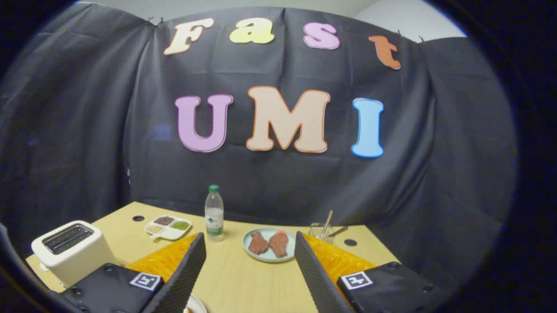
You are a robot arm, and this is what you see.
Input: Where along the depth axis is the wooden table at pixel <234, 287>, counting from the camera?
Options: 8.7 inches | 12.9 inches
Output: 12.9 inches
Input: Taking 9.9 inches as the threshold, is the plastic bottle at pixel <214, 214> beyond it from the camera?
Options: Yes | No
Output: Yes
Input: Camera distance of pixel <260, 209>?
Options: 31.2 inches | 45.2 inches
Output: 31.2 inches
